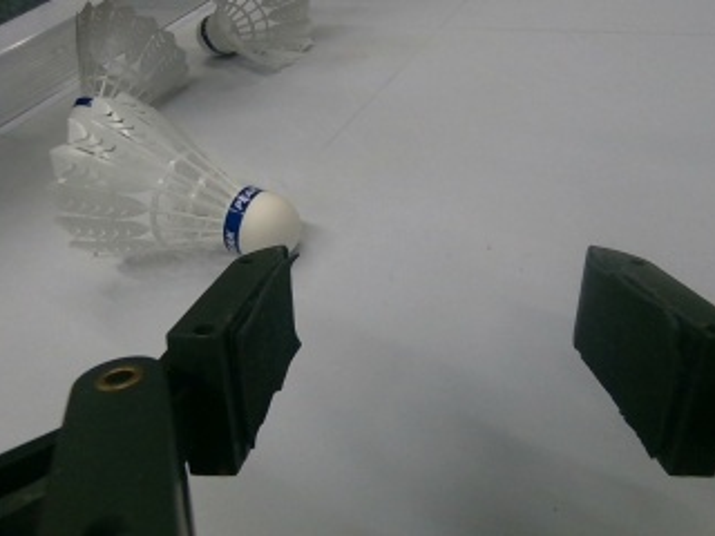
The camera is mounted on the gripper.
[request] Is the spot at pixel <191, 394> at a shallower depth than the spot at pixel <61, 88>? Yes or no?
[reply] yes
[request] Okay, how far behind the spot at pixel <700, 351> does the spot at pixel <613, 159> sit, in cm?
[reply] 11.8 cm
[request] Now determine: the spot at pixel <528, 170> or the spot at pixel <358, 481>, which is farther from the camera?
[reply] the spot at pixel <528, 170>
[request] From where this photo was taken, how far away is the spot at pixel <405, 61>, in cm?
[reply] 28.0 cm
